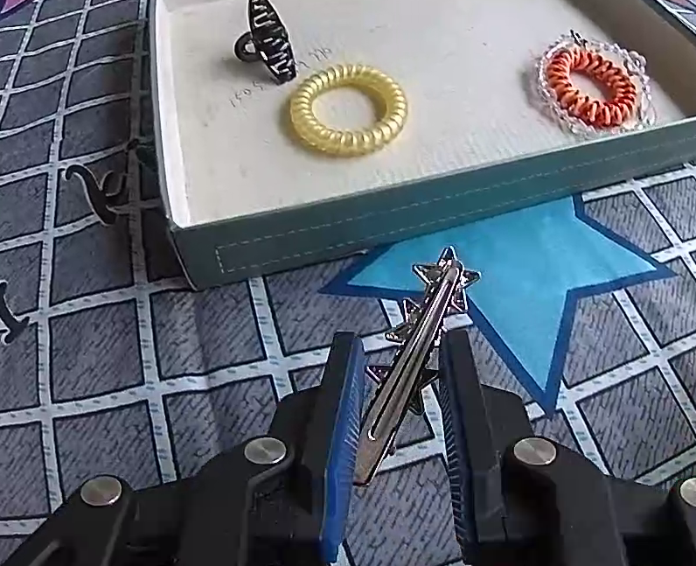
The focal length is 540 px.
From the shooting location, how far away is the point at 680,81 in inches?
10.24

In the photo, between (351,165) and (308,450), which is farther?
(351,165)

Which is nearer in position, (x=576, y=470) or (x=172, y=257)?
(x=576, y=470)

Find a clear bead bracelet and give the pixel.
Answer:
(598, 88)

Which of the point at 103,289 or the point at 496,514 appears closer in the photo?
the point at 496,514

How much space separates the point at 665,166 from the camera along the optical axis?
0.737 ft

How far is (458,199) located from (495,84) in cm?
10.1

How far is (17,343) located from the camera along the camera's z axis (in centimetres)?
17.7

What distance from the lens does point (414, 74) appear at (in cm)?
25.4

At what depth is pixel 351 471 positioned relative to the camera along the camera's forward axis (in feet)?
0.283

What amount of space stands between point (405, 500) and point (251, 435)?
50 millimetres

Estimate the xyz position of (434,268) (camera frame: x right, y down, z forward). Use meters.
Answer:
(0.023, -0.004, 0.141)

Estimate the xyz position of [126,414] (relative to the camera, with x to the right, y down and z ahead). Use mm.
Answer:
(-73, 45, 165)

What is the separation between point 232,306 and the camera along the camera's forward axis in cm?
18.6

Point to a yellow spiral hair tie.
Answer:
[349, 110]

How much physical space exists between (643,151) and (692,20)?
0.759ft

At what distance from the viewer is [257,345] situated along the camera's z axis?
178mm

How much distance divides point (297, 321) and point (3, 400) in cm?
11.5

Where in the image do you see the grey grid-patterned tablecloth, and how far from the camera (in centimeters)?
(65,399), 16.6 centimeters

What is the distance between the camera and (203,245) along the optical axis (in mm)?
168
